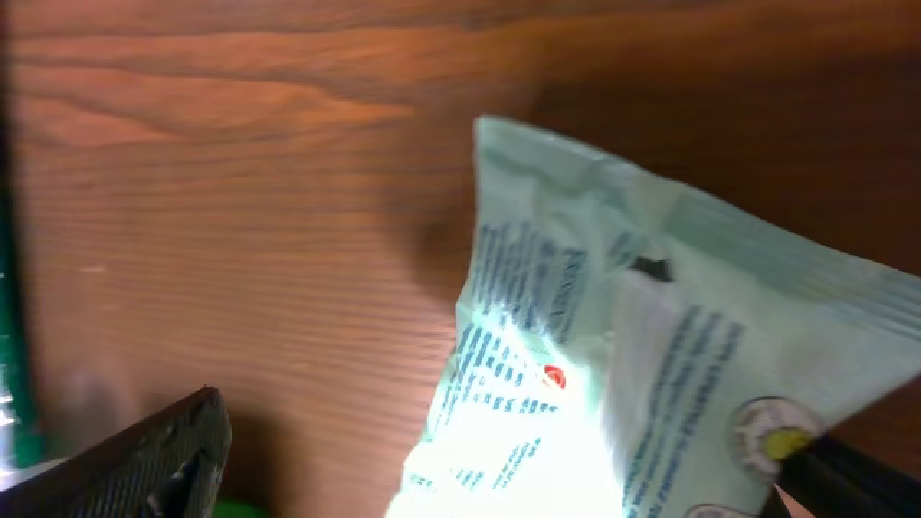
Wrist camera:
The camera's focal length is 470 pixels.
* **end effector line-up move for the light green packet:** Right 2.9 centimetres; up 3.5 centimetres
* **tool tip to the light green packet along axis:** 0.5 centimetres
